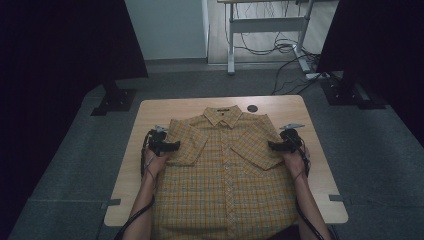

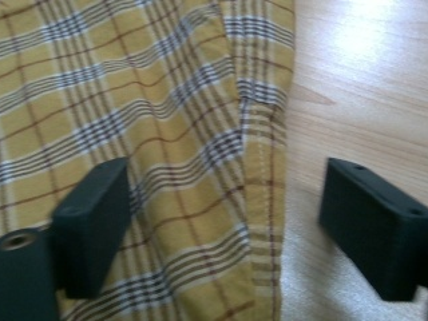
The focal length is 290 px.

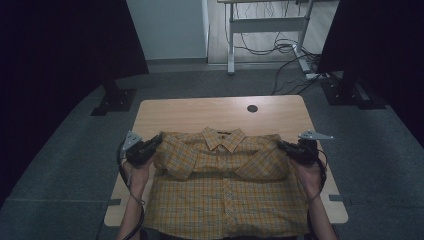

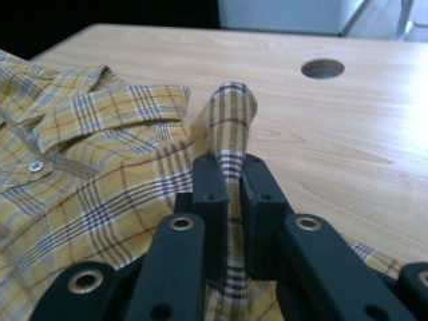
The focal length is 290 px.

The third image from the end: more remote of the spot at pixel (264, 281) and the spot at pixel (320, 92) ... The spot at pixel (320, 92).
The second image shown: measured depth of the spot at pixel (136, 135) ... 11.6 cm.
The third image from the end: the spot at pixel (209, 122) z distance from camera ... 11.0 cm.
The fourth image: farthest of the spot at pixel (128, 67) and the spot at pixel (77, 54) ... The spot at pixel (77, 54).
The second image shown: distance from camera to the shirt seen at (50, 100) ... 12.0 cm.
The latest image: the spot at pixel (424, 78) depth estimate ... 30.7 cm.
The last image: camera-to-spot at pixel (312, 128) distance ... 27.9 cm.
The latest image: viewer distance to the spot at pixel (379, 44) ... 37.4 cm.
